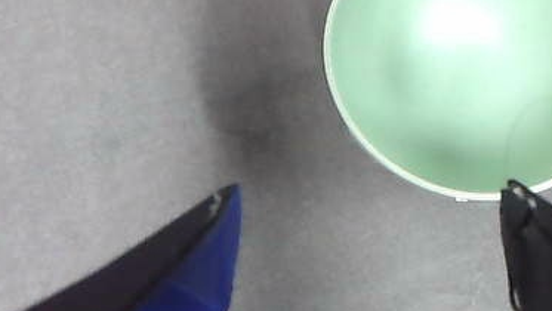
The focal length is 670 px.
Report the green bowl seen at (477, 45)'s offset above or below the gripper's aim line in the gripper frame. down 5 centimeters
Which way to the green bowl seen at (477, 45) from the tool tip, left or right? right
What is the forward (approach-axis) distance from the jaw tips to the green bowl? 26 centimeters
